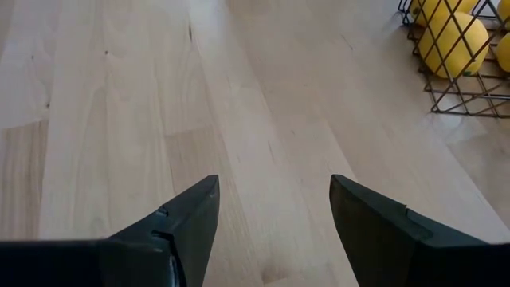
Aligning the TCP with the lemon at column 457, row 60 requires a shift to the right.
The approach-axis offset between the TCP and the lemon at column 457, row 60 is 15.4 cm.
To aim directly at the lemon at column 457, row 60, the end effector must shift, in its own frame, up.
